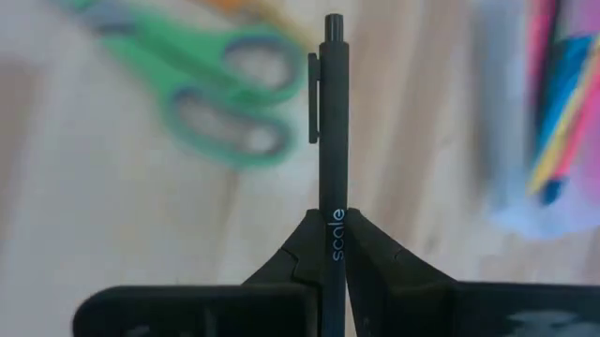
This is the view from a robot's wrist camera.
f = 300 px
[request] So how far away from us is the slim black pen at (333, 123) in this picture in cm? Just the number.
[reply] 10.2
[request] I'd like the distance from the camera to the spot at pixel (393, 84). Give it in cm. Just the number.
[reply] 19.5
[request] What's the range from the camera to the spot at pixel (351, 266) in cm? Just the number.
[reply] 8.1
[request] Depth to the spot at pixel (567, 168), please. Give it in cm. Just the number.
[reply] 23.8
